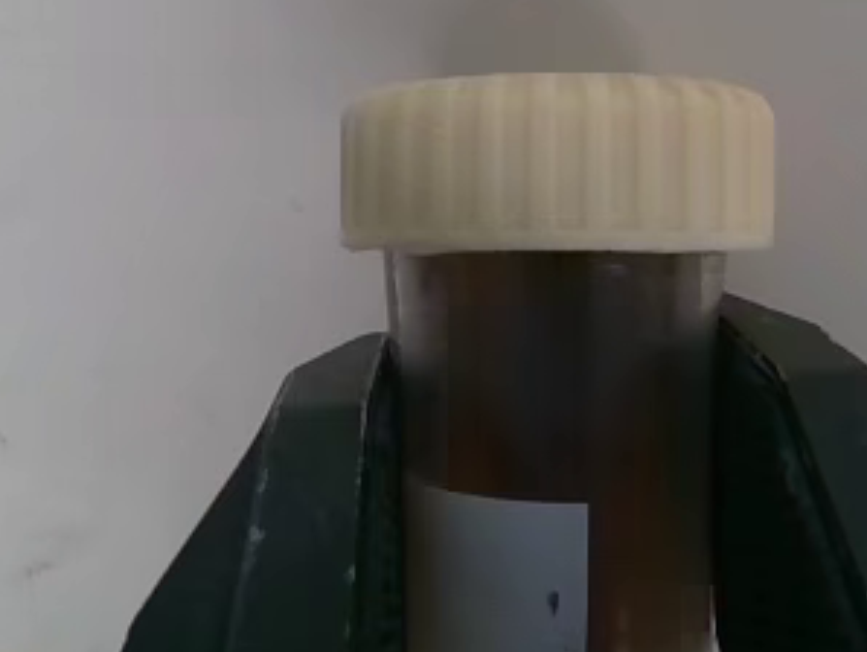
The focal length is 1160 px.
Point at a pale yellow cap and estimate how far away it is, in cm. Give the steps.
Pixel: (644, 164)
Endpoints: (344, 163), (772, 163)
Span in the image = 772 - 344 = 428 px
Real span: about 3.1 cm
Depth = focal length * real span / span in the image = 1160 * 3.1 / 428 = 8.4 cm
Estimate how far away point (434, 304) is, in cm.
8.7
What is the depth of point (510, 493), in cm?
8.4
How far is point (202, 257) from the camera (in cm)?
11.5
